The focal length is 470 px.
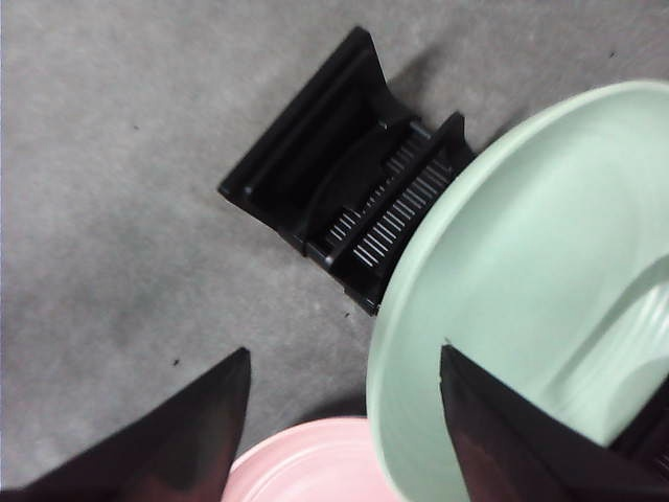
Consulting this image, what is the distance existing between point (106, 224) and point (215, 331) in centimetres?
11.6

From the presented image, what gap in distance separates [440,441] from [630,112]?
154 mm

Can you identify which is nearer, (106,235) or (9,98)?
(106,235)

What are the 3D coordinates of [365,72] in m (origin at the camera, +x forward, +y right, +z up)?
(0.265, 0.013, 0.099)

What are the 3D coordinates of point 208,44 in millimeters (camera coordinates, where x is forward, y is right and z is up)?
(346, -98, 150)

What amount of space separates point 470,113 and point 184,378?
254 mm

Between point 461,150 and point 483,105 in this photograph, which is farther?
point 483,105

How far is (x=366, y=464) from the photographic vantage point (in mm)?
275

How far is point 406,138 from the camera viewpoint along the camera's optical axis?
0.947ft

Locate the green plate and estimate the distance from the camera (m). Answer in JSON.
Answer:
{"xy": [522, 283], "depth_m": 0.208}

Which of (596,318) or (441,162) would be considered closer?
(596,318)

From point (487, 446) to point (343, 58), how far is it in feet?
0.705

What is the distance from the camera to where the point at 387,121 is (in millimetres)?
287

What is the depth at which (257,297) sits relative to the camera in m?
0.311

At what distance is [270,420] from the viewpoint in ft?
0.978

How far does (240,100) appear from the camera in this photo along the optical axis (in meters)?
0.334

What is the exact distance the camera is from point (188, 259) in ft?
1.066

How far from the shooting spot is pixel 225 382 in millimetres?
101
